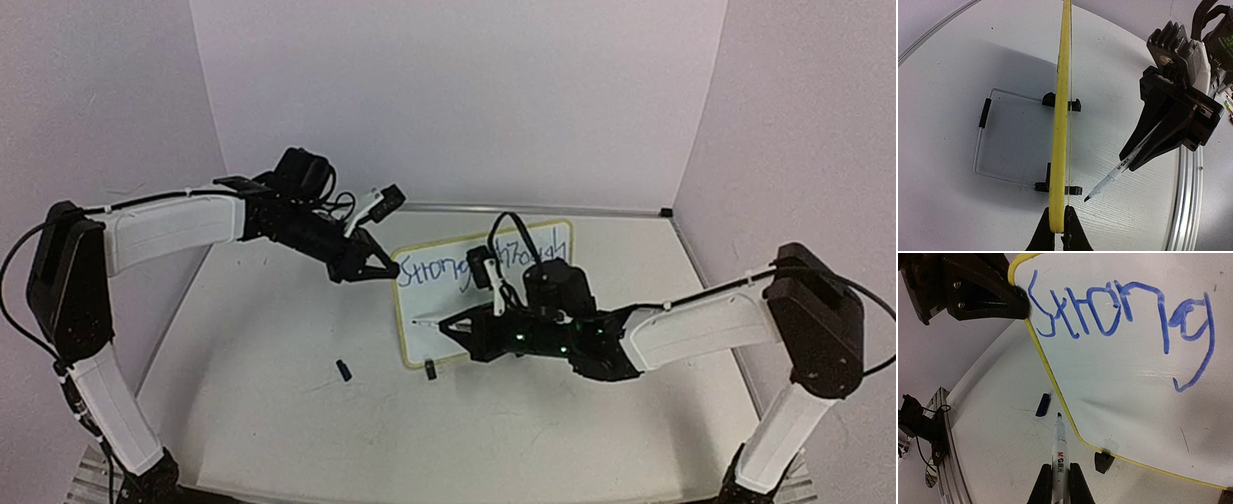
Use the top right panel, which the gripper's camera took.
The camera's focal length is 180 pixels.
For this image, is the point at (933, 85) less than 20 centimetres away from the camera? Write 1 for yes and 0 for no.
0
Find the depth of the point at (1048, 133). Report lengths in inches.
12.2 inches, roughly.
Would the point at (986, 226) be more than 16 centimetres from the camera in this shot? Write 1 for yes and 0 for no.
1
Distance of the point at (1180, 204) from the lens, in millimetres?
Roughly 304 millimetres.
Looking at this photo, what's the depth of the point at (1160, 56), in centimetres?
Looks like 11.3 centimetres.
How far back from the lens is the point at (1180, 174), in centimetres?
It's 34.2 centimetres away.
